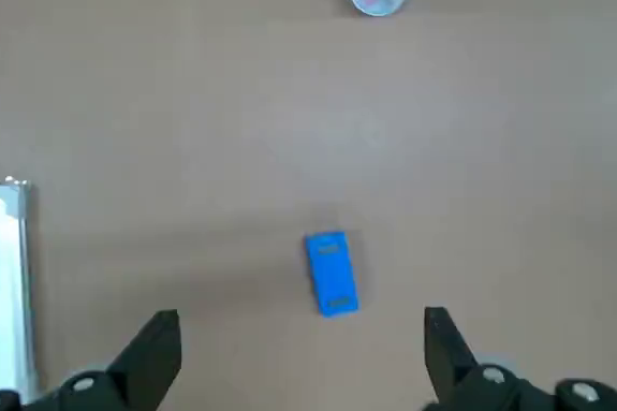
Camera-to-eraser near column 329, row 274 range? Use a full sentence. -> In this image, the depth of the eraser near column 329, row 274 is roughly 556 mm.
Teleop here, how wide is the eraser near column 329, row 274 so I can set the jaws? Use a full sentence. -> The true width of the eraser near column 329, row 274 is 59 mm.
What is the length of the eraser near column 329, row 274 at its widest or tallest, whichever is longer? Use a full sentence. -> Tip to tip, the eraser near column 329, row 274 measures about 114 mm.
